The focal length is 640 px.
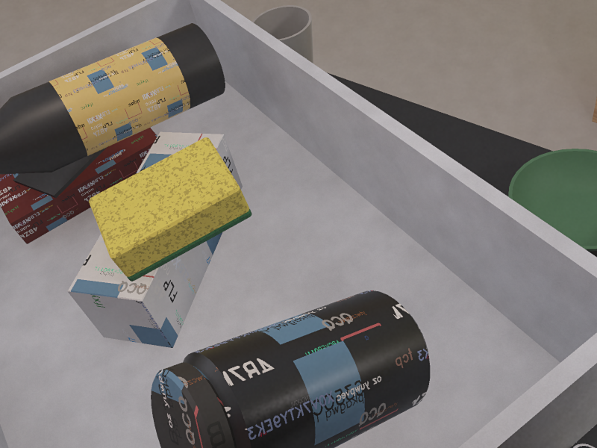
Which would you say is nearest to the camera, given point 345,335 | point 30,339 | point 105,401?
point 345,335

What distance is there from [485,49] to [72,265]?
6.496ft

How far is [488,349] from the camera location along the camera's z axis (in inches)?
19.28

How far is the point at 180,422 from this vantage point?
0.318 meters

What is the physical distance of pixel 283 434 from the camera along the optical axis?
0.314m

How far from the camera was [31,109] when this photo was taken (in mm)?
560

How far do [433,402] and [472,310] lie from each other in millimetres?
86

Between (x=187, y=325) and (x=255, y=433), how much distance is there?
26.4 centimetres

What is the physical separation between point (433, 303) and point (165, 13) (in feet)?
1.487

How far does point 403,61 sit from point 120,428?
2.028 meters

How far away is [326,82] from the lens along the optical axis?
55.6cm

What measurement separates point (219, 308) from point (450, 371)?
20.5 centimetres

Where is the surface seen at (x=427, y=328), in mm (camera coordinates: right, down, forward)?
(104, 84, 511)

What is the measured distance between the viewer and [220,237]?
619 millimetres

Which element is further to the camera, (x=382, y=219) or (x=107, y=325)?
(x=382, y=219)

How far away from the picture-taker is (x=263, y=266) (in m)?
0.585

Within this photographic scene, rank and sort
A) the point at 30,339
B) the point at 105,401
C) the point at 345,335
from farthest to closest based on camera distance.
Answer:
the point at 30,339 > the point at 105,401 > the point at 345,335

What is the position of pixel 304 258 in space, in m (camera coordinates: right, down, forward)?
(0.005, 0.032, 0.582)

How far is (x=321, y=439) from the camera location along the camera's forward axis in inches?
13.06

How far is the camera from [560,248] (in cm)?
39.8

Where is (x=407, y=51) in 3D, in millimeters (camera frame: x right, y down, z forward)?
(404, -638, 2351)

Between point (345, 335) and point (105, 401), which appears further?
point (105, 401)
